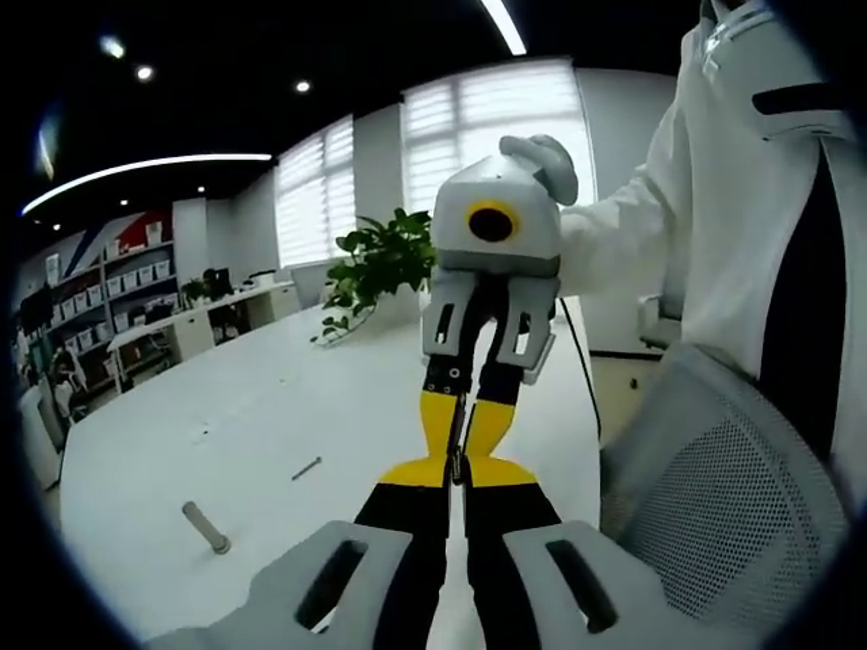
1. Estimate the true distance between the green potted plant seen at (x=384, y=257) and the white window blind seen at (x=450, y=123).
about 89.5 inches
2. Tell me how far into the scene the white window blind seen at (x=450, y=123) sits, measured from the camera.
about 86.6 inches
